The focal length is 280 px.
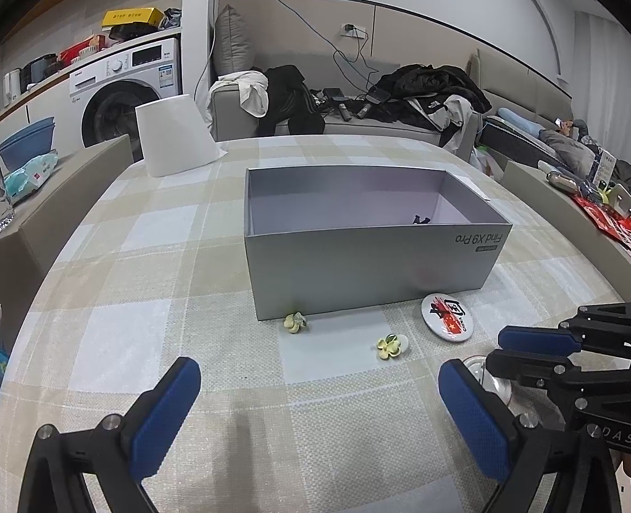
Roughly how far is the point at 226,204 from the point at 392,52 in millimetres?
1933

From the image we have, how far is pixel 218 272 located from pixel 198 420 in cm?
11.5

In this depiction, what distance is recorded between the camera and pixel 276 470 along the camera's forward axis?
9.9 centimetres

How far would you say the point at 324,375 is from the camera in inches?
5.60

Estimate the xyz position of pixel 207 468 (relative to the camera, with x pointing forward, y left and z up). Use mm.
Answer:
(95, 51, -97)

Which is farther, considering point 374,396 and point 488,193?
point 488,193

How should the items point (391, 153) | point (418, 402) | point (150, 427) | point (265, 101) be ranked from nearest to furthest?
point (150, 427)
point (418, 402)
point (391, 153)
point (265, 101)

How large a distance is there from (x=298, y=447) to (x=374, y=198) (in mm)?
203

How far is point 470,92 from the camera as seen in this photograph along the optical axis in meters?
1.15

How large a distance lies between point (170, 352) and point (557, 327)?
300mm

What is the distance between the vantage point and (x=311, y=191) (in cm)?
22.7

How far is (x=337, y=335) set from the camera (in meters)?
0.17

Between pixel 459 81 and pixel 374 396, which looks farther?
pixel 459 81

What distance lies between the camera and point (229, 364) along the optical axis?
144 millimetres

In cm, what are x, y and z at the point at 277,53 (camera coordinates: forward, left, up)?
(134.8, 22.6, 122.4)

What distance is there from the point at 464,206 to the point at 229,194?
25.1 centimetres

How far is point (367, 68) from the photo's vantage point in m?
1.50

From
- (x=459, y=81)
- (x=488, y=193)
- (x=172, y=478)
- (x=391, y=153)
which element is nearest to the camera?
(x=172, y=478)

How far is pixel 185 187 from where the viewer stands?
0.34 meters

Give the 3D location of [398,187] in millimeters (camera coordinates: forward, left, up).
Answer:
(241, -75, 63)

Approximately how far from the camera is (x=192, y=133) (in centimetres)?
37.2

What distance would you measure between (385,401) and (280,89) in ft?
4.38

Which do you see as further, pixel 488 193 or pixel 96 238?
pixel 488 193
